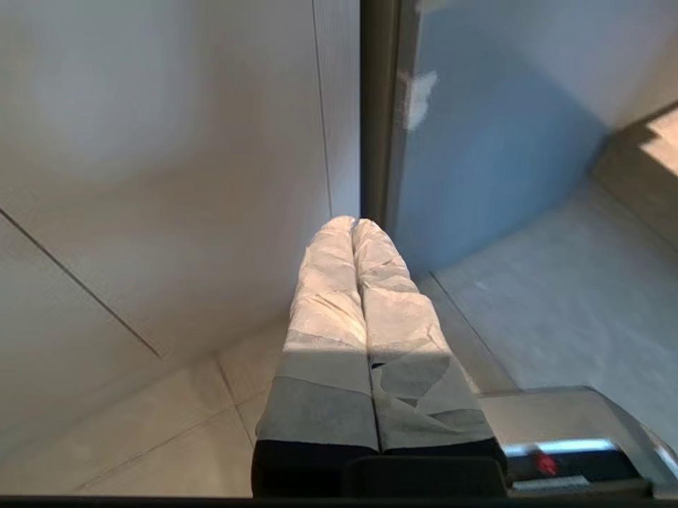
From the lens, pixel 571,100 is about 91.6 cm away.
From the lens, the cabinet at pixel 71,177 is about 57.1 cm away.
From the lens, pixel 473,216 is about 110.5 cm away.
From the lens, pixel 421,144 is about 77.0 cm away.
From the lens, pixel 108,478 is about 100.7 cm away.
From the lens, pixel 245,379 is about 111.8 cm away.
